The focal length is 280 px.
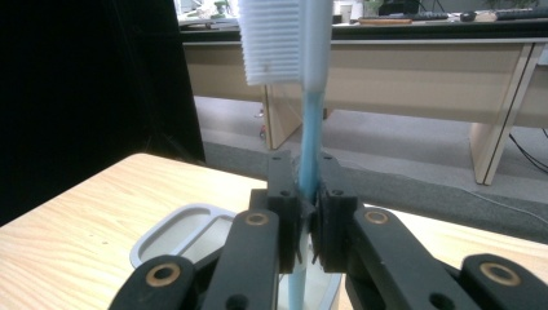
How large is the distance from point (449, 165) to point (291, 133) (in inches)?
40.18

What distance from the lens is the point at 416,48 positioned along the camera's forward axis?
1.27 metres

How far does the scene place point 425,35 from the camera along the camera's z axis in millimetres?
1144

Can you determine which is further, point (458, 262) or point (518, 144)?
point (518, 144)

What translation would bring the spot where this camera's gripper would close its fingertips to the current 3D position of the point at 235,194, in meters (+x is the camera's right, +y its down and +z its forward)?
(-0.069, 0.056, 0.335)

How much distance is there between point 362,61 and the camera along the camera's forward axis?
4.652 ft

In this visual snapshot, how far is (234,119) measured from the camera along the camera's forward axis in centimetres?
252.3

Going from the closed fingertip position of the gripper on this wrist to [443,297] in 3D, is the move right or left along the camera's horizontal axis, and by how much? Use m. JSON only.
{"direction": "right", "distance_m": 0.020}

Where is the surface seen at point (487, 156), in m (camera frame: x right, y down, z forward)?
(1.032, 0.011, 1.342)

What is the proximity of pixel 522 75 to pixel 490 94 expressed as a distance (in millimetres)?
126

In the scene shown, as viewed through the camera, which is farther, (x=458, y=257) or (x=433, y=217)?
(x=433, y=217)

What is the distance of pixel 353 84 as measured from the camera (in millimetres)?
1500

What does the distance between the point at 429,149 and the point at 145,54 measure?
171.9cm

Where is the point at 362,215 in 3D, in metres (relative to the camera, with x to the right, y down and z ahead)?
(0.023, 0.015, 0.072)

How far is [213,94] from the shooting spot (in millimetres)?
1943

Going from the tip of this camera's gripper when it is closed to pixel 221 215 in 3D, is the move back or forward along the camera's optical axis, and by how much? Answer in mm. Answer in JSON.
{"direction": "forward", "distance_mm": 125}

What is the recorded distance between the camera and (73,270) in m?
0.34

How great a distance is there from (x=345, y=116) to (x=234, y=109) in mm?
1074

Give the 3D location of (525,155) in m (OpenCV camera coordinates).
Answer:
(1.444, 0.005, 1.599)

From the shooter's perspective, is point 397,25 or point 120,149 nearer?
point 397,25

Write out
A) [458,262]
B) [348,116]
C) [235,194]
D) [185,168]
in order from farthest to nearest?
[348,116] > [185,168] > [235,194] > [458,262]

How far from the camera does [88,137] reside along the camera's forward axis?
1.15 metres

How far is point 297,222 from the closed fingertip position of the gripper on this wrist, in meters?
0.03

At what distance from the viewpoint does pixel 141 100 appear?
4.312 feet

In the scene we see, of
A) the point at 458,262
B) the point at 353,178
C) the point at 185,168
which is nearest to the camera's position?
the point at 458,262

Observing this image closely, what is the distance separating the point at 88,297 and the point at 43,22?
1.05 metres

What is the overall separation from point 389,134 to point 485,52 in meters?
0.92
